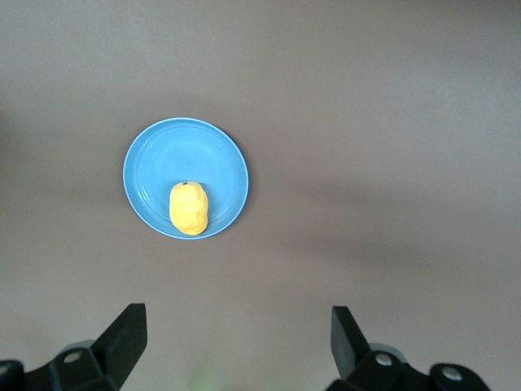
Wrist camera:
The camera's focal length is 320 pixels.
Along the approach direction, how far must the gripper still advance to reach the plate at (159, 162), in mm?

358mm

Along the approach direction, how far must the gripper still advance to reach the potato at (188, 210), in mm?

323mm

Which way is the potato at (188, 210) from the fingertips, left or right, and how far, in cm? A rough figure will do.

left by 10cm

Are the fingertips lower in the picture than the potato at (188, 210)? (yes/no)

yes

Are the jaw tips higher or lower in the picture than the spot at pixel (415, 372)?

higher

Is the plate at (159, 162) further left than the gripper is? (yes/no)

yes

